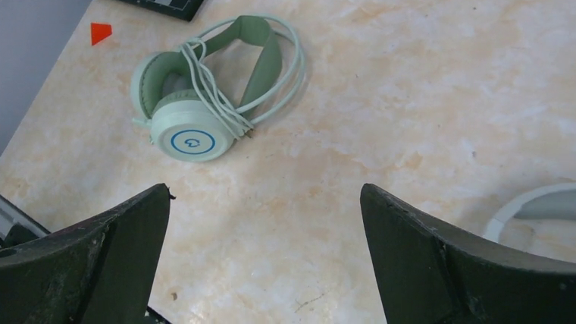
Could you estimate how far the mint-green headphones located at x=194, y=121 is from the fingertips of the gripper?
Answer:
Around 23.2 cm.
